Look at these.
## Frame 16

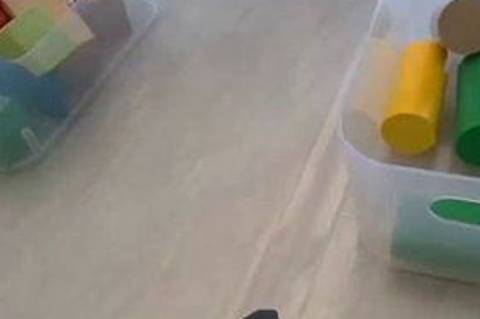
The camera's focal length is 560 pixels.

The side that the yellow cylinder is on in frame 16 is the right.
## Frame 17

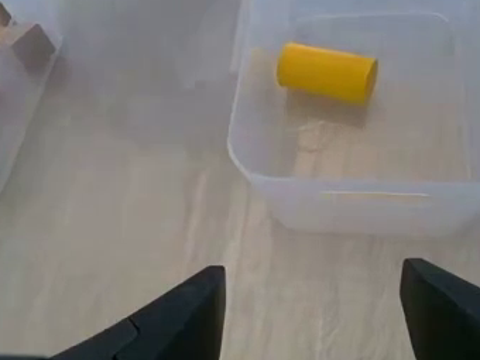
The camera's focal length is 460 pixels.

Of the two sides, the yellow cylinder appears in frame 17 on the right.
